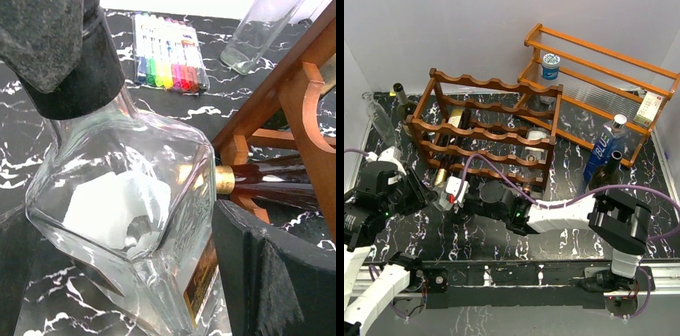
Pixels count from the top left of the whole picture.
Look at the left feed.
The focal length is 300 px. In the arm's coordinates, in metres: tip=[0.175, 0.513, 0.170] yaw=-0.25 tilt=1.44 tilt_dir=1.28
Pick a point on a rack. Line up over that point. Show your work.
Rack: pixel (330, 161)
Going straight down, the gripper lands at: (128, 207)
Error right in the image ≈ 0.158 m
Error up in the image ≈ 0.061 m
Image right, in the arm's axes = (cos(yaw), sin(yaw)) = (cos(-0.25), sin(-0.25)) = (0.969, -0.247)
Image up, in the arm's axes = (-sin(yaw), cos(yaw)) = (0.247, 0.969)
Move = error right × image right + error up × image up = 0.158 × (0.969, -0.247) + 0.061 × (0.247, 0.969) = (0.168, 0.020) m
Target = tip + move = (0.175, 0.513) + (0.168, 0.020) = (0.343, 0.533) m
Distance to move = √(0.168² + 0.020²) = 0.169 m
Lined up already (within 0.02 m)? 0.169 ≥ 0.02, so no
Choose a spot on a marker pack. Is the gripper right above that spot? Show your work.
Marker pack: pixel (169, 52)
Going straight down, the gripper lands at: (128, 207)
Error right in the image ≈ 0.084 m
Error up in the image ≈ 0.310 m
Image right, in the arm's axes = (cos(yaw), sin(yaw)) = (cos(-0.25), sin(-0.25)) = (0.969, -0.247)
Image up, in the arm's axes = (-sin(yaw), cos(yaw)) = (0.247, 0.969)
Move = error right × image right + error up × image up = 0.084 × (0.969, -0.247) + 0.310 × (0.247, 0.969) = (0.158, 0.280) m
Target = tip + move = (0.175, 0.513) + (0.158, 0.280) = (0.333, 0.793) m
Distance to move = √(0.158² + 0.280²) = 0.322 m
Lined up (within 0.02 m)? 0.322 ≥ 0.02, so no
